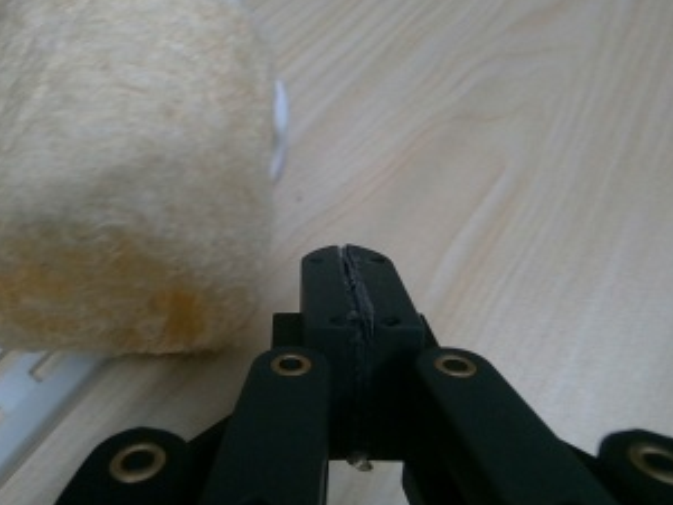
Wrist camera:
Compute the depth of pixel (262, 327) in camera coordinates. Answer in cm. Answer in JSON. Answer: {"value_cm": 13.0}
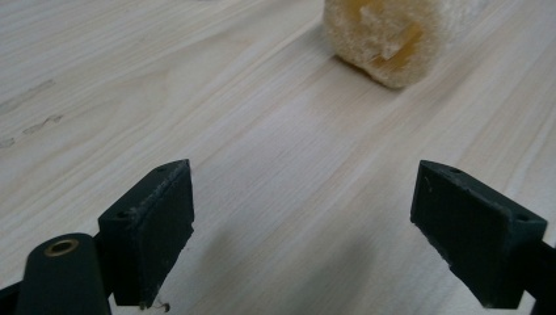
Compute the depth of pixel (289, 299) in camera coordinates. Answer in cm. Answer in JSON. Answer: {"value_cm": 10.8}
